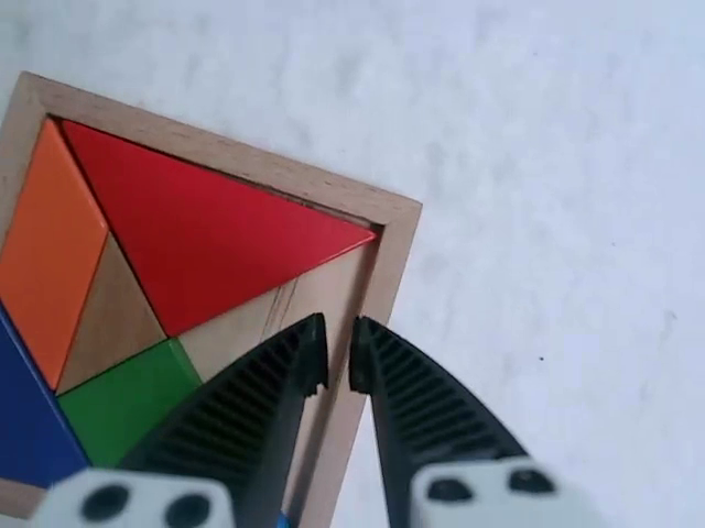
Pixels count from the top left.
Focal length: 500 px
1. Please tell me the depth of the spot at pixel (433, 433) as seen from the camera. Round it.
Roughly 9 cm from the viewpoint.
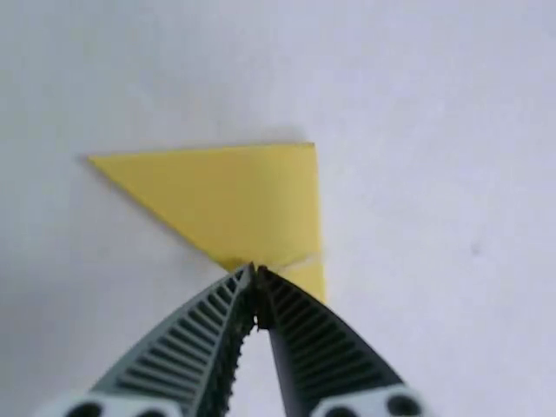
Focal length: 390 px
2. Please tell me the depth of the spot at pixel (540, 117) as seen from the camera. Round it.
Roughly 15 cm from the viewpoint.
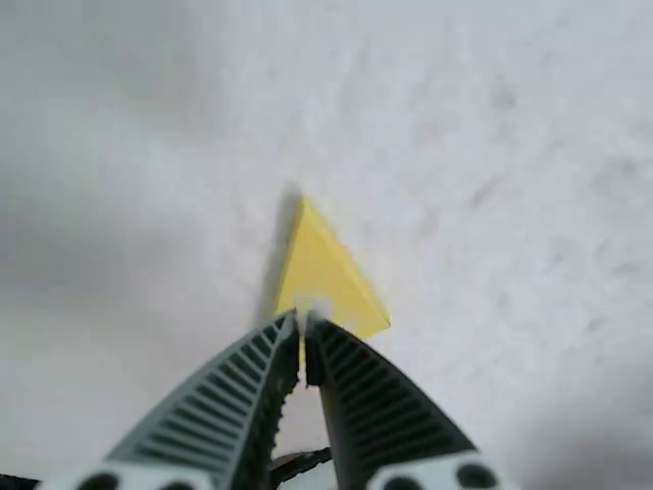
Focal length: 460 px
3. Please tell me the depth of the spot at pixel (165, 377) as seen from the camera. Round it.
Roughly 22 cm from the viewpoint.
